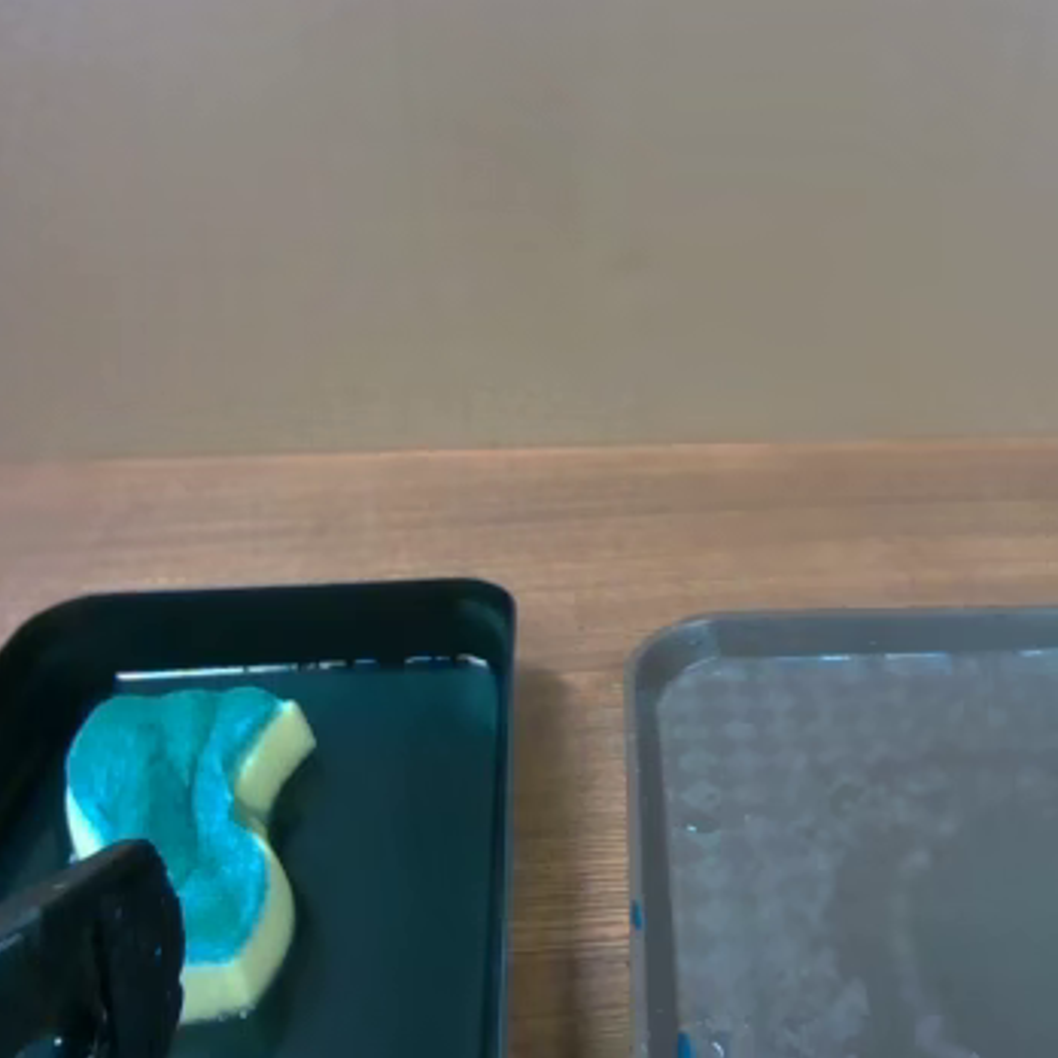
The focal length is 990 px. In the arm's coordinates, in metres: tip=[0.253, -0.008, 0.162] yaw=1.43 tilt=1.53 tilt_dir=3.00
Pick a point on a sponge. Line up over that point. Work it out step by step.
Sponge: pixel (180, 758)
Spot straight below the gripper: below the image
Gap right in the image ≈ -0.155 m
Gap up in the image ≈ 0.177 m
Image right, in the arm's axes = (cos(yaw), sin(yaw)) = (cos(1.43), sin(1.43)) = (0.140, 0.990)
Image up, in the arm's axes = (-sin(yaw), cos(yaw)) = (-0.990, 0.140)
Move = gap right * image right + gap up * image up = -0.155 * (0.140, 0.990) + 0.177 * (-0.990, 0.140) = (-0.197, -0.129) m
New position = tip + move = (0.253, -0.008) + (-0.197, -0.129) = (0.056, -0.137) m
Length of the move = sqrt((-0.197)^2 + (-0.129)^2) = 0.235 m
Lined up before the move (within 0.02 m)? 0.235 >= 0.02, so no
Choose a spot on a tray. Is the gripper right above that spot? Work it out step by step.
Tray: pixel (931, 779)
Spot straight below the gripper: below the image
Gap right in the image ≈ 0.098 m
Gap up in the image ≈ 0.208 m
Image right, in the arm's axes = (cos(yaw), sin(yaw)) = (cos(1.43), sin(1.43)) = (0.140, 0.990)
Image up, in the arm's axes = (-sin(yaw), cos(yaw)) = (-0.990, 0.140)
Move = gap right * image right + gap up * image up = 0.098 * (0.140, 0.990) + 0.208 * (-0.990, 0.140) = (-0.192, 0.126) m
New position = tip + move = (0.253, -0.008) + (-0.192, 0.126) = (0.061, 0.118) m
Length of the move = sqrt((-0.192)^2 + 0.126^2) = 0.230 m
Lined up (within 0.02 m)? 0.230 >= 0.02, so no
